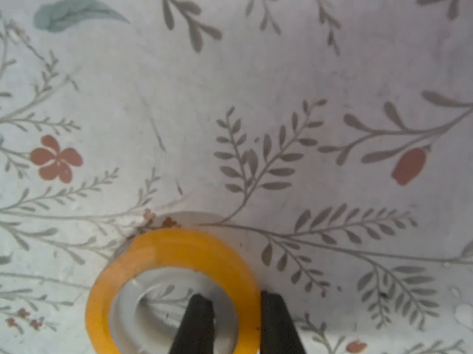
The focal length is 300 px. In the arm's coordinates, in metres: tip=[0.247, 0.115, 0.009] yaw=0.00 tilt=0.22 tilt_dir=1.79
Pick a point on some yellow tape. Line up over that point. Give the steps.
Yellow tape: at (169, 247)
Going straight down, the gripper lands at: (237, 313)
Gap right in the picture ≈ -0.020 m
Gap up in the picture ≈ 0.022 m
Picture right, in the arm's axes = (cos(yaw), sin(yaw)) = (cos(0.00), sin(0.00)) = (1.000, 0.000)
Picture up, in the arm's axes = (-sin(yaw), cos(yaw)) = (0.000, 1.000)
Move = gap right × picture right + gap up × picture up = -0.020 × (1.000, 0.000) + 0.022 × (0.000, 1.000) = (-0.020, 0.022) m
Target = tip + move = (0.247, 0.115) + (-0.020, 0.022) = (0.227, 0.137) m
Length of the move = √((-0.020)² + 0.022²) = 0.030 m
Lined up to begin with (within 0.02 m)? 0.030 ≥ 0.02, so no
